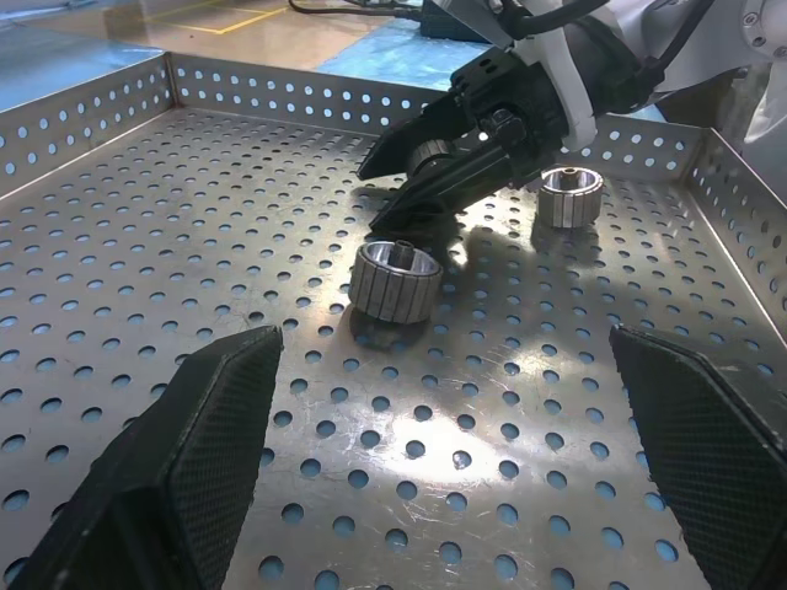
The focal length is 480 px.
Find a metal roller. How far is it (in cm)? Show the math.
Position in the image: (395, 283)
Opposite edges: (353, 272), (436, 290)
Size in the image = √((436 - 353)² + (290 - 272)²) = 85 px
Physical size ≈ 3.4 cm
Distance from the camera = focal length · physical size / size in the image = 480 · 3.4 / 85 = 19.2 cm
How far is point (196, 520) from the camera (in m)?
0.064
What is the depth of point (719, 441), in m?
0.069
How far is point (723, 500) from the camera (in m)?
0.068
